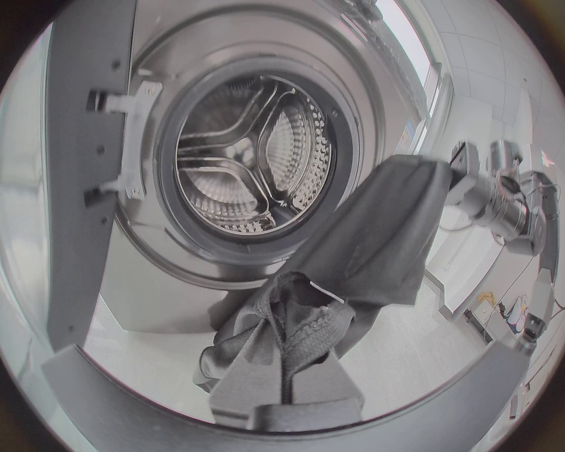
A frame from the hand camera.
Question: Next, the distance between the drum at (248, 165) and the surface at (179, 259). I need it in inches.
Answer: 14

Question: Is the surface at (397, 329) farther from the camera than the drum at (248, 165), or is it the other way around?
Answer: surface at (397, 329)

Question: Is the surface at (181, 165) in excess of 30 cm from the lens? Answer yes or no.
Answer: yes

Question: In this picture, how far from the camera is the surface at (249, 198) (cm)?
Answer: 53

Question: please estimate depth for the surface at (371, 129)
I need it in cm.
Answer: 22

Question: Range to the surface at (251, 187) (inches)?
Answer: 20

